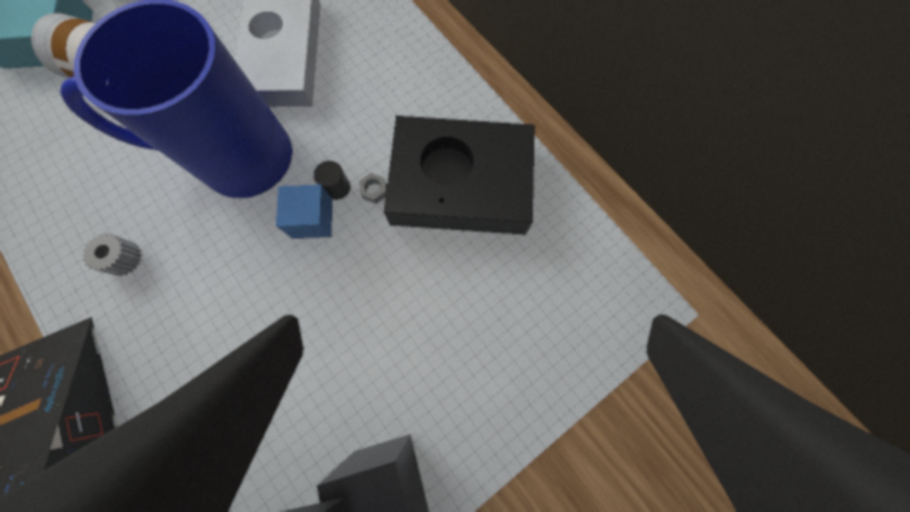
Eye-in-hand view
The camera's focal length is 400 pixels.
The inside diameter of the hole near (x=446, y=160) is 1.5 inches.
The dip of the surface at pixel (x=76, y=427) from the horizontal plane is 90°.
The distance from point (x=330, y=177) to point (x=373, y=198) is 1.3 inches.
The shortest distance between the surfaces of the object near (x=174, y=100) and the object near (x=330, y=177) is 1.3 inches.
